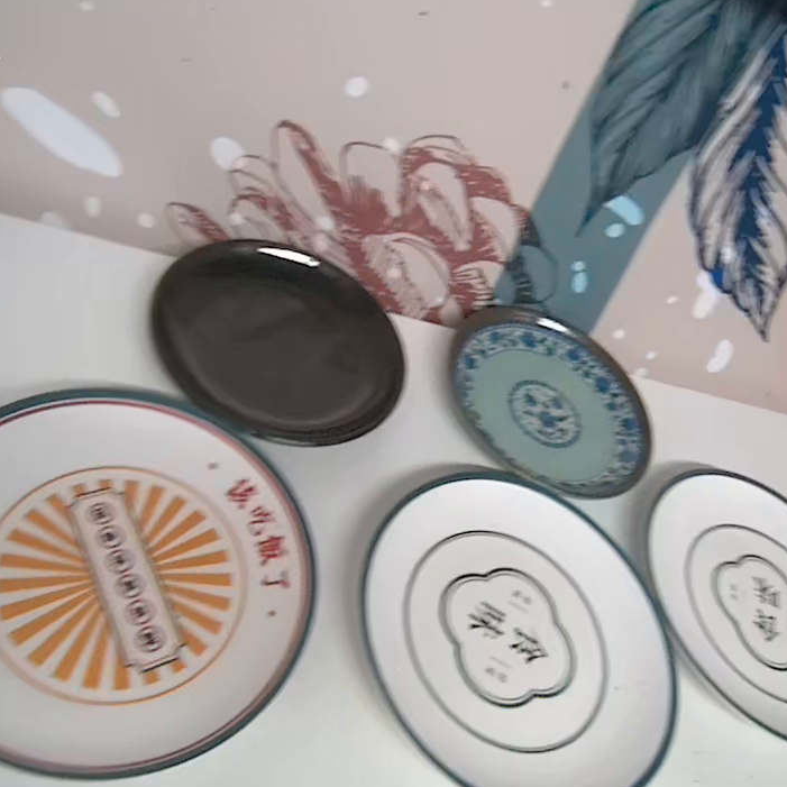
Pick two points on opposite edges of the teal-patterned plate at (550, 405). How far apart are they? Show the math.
True size: about 14.8 cm
Edges: (451, 352), (650, 452)
Apparent size = sqrt((650 - 451)^2 + (452 - 352)^2) = 223 px
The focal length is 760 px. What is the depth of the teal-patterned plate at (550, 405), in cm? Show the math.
Distance from the camera = focal length * true size / apparent size = 760 * 14.8 / 223 = 50.4 cm
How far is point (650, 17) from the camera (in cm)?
40.7
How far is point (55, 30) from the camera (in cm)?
38.7
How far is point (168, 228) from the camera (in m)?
0.47
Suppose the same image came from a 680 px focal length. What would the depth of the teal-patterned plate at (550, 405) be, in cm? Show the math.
Distance from the camera = focal length * true size / apparent size = 680 * 14.8 / 223 = 45.1 cm
